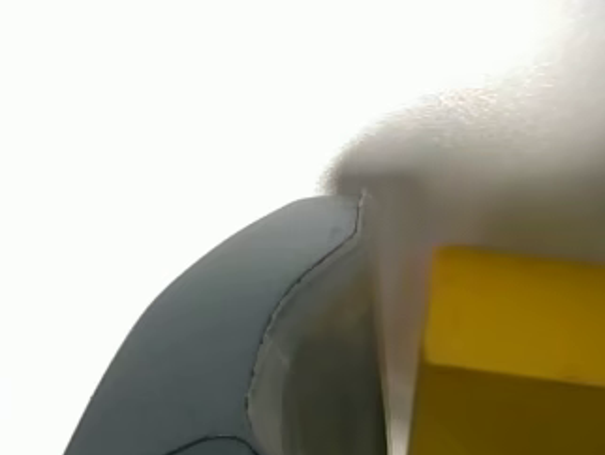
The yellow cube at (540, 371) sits 11 cm from the camera.
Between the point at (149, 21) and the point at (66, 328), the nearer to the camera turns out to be the point at (149, 21).
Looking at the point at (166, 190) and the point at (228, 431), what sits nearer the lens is the point at (228, 431).
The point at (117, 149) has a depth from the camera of 15 cm.
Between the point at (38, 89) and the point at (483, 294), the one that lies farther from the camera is the point at (38, 89).
